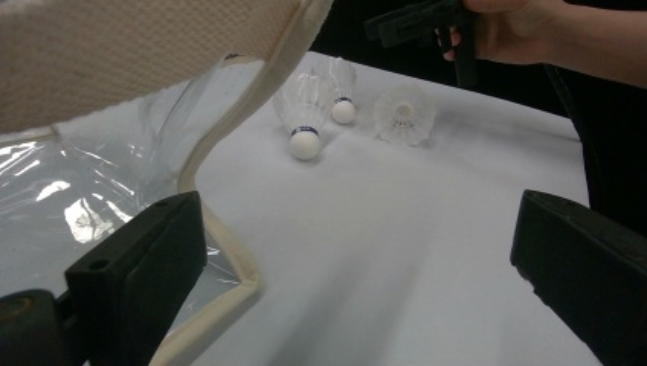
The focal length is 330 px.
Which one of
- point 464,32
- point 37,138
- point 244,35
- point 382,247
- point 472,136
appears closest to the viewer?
point 244,35

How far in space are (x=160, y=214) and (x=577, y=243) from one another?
0.298 ft

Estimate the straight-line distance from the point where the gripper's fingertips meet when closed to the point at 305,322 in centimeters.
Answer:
7.5

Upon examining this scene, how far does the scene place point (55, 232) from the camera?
0.610ft

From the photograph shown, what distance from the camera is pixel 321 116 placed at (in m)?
0.31

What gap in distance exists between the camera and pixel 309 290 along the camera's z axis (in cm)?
17.4

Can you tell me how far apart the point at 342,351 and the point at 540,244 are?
0.329 ft

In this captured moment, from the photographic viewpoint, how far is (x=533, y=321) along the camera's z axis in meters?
0.17

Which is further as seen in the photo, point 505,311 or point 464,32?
point 464,32

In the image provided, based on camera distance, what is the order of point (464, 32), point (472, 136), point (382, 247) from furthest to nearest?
point (472, 136)
point (464, 32)
point (382, 247)

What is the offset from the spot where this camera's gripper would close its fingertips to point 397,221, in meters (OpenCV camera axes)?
(0.042, 0.020, 0.120)

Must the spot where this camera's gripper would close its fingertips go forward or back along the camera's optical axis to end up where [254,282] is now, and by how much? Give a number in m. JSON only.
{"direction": "forward", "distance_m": 0.053}

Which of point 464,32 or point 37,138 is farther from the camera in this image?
point 464,32

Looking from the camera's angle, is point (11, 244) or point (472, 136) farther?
point (472, 136)

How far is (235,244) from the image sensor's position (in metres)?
0.17

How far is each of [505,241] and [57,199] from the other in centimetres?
30.0

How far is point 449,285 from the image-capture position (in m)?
0.19

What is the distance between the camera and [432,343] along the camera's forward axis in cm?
15.6

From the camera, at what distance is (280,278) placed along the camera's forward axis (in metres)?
0.18

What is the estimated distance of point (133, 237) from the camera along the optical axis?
64 millimetres

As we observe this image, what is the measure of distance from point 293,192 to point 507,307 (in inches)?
6.03

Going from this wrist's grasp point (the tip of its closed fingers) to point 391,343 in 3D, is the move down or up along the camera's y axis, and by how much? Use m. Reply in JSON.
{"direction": "down", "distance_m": 0.067}

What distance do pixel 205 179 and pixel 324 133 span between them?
138 millimetres

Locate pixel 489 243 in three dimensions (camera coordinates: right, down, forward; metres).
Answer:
(0.114, 0.041, 0.227)

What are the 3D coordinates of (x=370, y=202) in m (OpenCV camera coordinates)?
(0.035, 0.014, 0.250)

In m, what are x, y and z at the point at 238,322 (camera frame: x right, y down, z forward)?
(-0.039, 0.064, 0.153)

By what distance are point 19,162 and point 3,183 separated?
0.03 metres
